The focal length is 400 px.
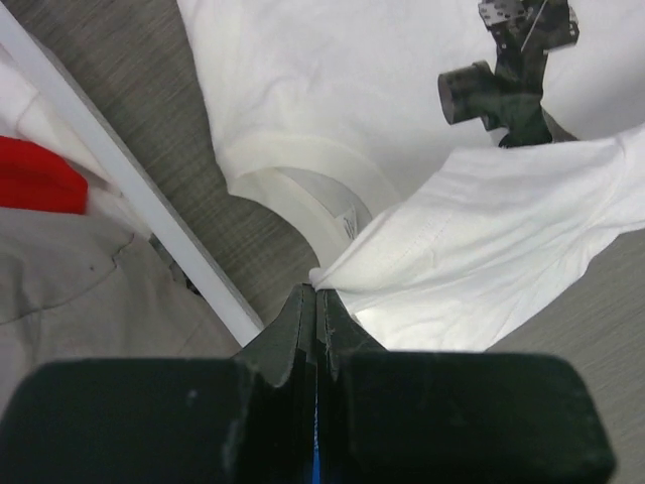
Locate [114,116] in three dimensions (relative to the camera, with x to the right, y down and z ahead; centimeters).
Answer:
(-16.2, -9.9, 30.4)

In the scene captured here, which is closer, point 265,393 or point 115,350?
point 265,393

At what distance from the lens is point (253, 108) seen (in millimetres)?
299

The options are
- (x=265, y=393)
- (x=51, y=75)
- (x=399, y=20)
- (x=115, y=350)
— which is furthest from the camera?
(x=399, y=20)

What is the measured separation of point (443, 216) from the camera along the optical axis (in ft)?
0.592

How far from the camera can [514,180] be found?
0.186 metres

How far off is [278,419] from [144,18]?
0.331m

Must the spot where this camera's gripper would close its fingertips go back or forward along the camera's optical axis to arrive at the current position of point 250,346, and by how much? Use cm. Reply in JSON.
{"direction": "back", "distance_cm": 6.3}

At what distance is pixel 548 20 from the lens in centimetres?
27.9

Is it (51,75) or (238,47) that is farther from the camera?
(238,47)

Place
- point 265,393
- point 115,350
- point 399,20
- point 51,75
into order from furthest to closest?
point 399,20, point 115,350, point 51,75, point 265,393

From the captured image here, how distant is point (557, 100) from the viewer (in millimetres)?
288

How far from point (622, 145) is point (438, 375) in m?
0.202

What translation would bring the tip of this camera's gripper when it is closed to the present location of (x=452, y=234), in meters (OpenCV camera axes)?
(0.062, -0.023, 0.032)

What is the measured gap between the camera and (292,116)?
0.981ft

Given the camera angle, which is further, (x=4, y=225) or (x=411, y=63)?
(x=411, y=63)

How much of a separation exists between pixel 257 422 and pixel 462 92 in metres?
0.303

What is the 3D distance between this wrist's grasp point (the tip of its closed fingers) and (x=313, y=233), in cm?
16.8

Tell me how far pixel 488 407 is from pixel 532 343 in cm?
34.1

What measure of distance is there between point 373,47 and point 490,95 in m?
0.093

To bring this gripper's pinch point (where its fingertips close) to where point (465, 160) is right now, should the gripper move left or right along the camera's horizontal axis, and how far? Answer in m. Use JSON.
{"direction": "right", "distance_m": 0.070}

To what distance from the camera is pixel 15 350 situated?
0.664 ft

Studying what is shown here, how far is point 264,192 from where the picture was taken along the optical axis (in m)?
0.311

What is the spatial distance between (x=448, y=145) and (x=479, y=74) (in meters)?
0.055

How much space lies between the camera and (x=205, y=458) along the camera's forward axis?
0.029 m

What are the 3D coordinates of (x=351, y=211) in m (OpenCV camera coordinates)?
(0.022, -0.026, 0.311)

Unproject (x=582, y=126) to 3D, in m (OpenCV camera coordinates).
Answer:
(0.192, -0.088, 0.291)
